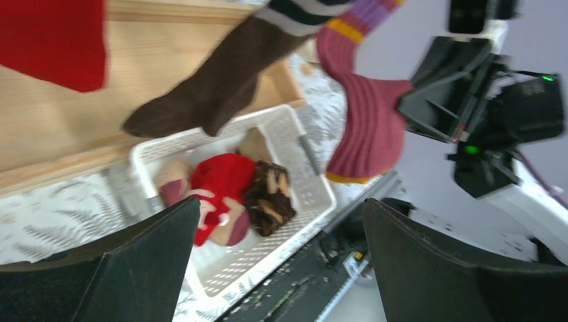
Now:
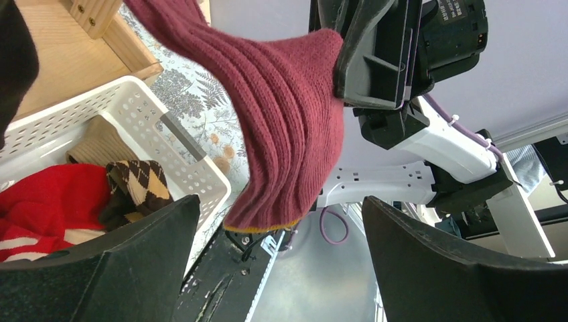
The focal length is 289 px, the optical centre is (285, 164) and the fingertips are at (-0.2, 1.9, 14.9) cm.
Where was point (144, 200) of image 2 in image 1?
[274, 192]
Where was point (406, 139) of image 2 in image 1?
[495, 192]
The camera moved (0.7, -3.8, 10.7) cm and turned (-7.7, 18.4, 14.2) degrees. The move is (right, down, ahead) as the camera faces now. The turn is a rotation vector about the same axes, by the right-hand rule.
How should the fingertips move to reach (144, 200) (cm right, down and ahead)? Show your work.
Match in image 1: (274, 192)
Lens distortion: small
With the camera's turn undone = (274, 192) rotated by (7.7, -18.4, -14.2) degrees = (181, 168)
Parallax in x = 181 - 144 = 37 px
Pixels from centre = 181 - 285 = -104 px
Depth = (focal length * move right - pixels from centre * move ahead) / parallax = (289 * 0.7 - (-104) * 10.7) / 37 = (202.3 - (-1112.8)) / 37 = 1315.1 / 37 = 35.5 cm
Right of the camera ~ -17.5 cm
Down from the camera ~ 4.5 cm
Offset = (right, down, depth) - fingertips = (-17.5, 4.5, 35.5) - (-0.2, 1.9, 14.9) = (-17.3, 2.6, 20.6) cm
Between the fingers? no
